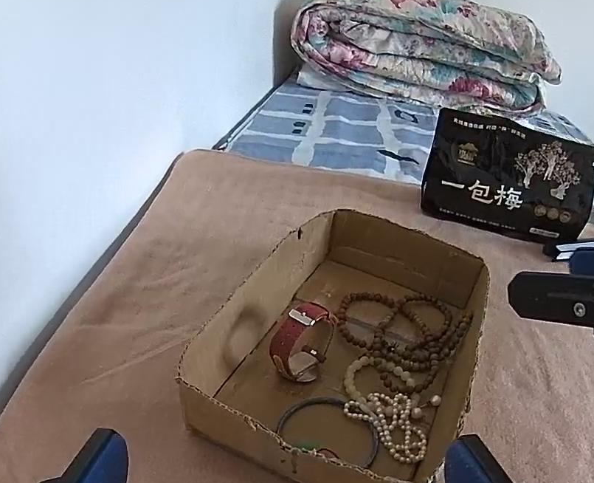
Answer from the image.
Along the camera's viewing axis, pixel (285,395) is 322 millimetres out.
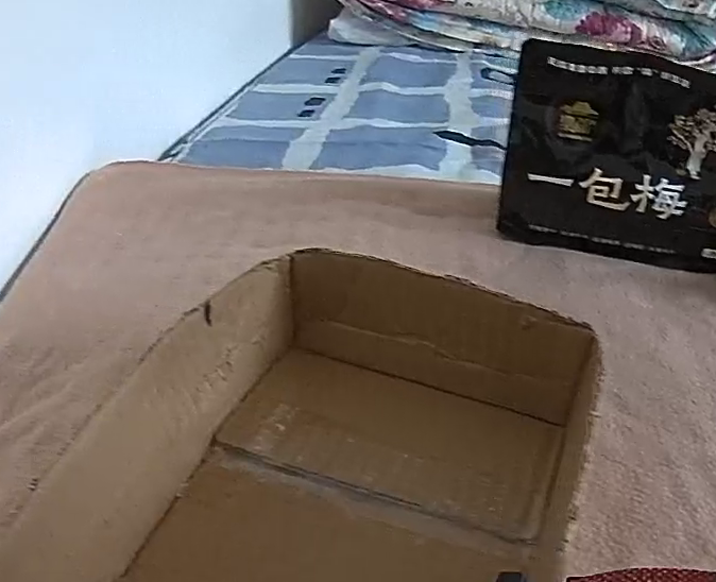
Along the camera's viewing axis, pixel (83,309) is 403 millimetres out.
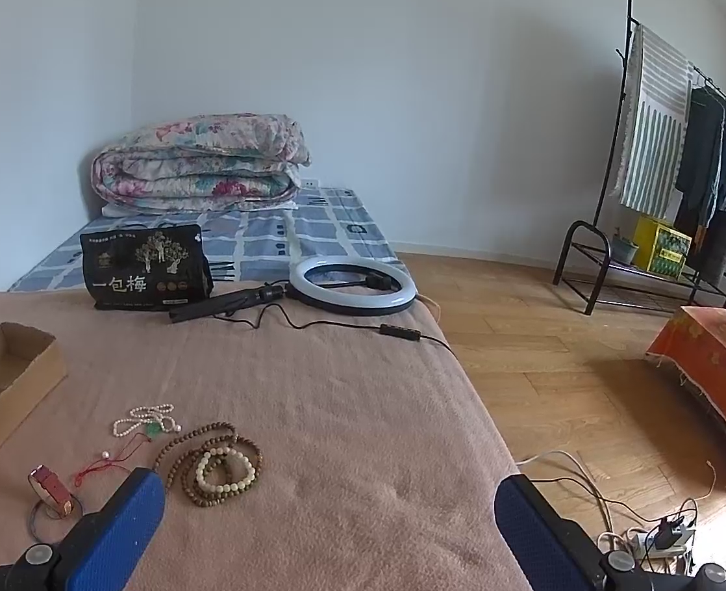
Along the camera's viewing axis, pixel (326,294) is 713 millimetres out.
